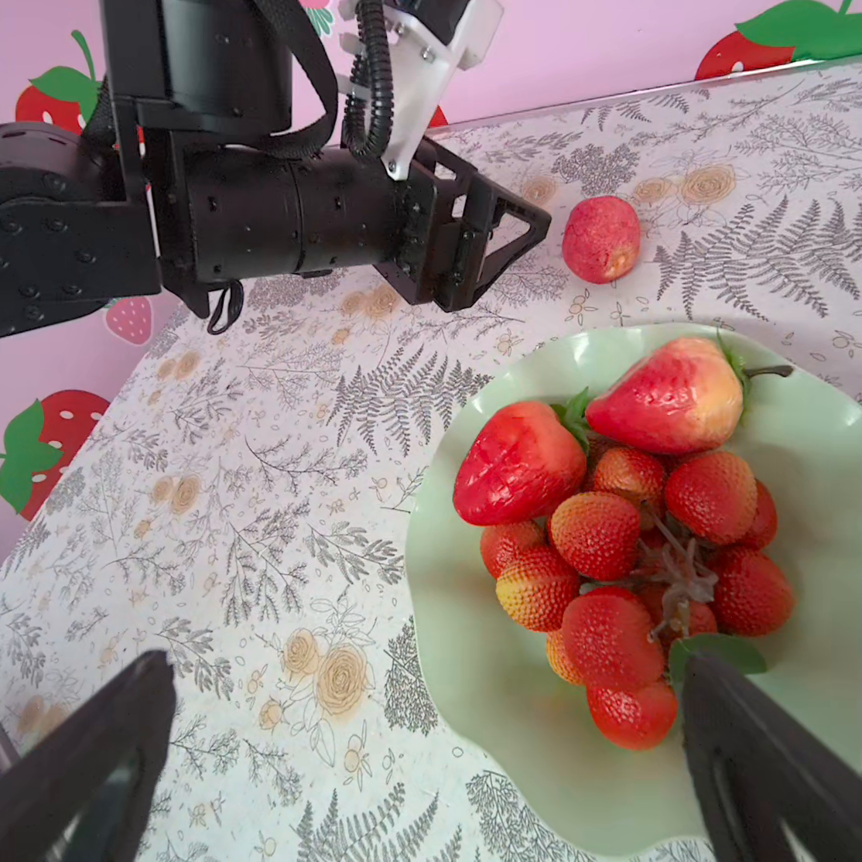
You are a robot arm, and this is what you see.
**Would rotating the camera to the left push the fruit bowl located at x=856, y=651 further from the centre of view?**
yes

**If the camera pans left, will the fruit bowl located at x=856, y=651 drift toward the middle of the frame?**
no

